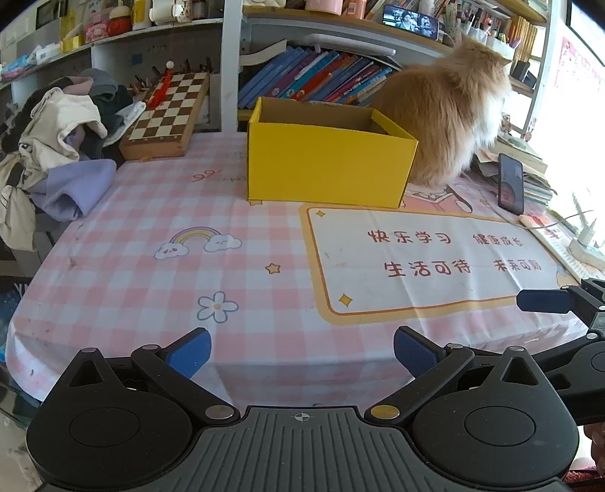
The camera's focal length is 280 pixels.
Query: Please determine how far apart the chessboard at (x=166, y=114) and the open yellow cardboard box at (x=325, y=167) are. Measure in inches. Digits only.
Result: 15.6
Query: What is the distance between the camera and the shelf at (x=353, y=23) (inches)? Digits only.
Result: 19.7
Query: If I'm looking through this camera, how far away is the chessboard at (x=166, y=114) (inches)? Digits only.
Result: 19.7
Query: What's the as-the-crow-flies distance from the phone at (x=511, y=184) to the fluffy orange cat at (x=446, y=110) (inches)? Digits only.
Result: 10.1
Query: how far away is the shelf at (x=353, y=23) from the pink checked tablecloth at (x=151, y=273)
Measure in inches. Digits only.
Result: 27.3
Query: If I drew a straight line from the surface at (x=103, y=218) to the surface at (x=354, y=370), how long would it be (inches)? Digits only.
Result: 15.5
